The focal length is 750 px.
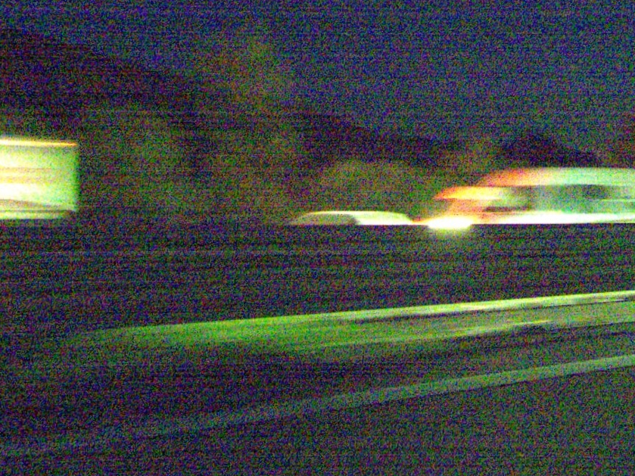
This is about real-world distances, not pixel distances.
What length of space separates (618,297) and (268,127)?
2730 centimetres

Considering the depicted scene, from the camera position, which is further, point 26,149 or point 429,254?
point 26,149

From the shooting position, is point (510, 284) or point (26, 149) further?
point (26, 149)

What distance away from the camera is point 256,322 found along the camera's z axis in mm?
7390

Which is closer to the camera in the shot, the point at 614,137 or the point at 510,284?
the point at 510,284

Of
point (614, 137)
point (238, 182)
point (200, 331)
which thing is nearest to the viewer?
point (200, 331)

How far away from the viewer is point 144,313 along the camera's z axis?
628cm

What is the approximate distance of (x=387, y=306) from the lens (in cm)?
727

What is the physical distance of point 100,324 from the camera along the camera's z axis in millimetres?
6080

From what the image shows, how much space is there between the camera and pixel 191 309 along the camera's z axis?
253 inches

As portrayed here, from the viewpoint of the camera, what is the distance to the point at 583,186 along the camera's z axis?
1944cm

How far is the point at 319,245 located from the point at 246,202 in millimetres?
26182

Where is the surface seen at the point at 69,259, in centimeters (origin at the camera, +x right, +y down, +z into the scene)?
(-188, 16, 602)

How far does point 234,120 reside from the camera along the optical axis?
1457 inches

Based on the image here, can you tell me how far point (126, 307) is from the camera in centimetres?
630

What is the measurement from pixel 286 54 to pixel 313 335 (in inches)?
1256

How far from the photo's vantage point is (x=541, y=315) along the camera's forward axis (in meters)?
9.07

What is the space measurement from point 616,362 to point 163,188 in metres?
26.8

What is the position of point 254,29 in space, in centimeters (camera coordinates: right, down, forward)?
(-290, -950, 3553)

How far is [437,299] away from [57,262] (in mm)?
3526

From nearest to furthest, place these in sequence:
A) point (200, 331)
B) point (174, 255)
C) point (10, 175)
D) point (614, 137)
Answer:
point (174, 255), point (200, 331), point (10, 175), point (614, 137)

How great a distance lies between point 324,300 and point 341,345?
43cm

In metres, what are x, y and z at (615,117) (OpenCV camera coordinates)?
(19.40, -7.52, 46.28)
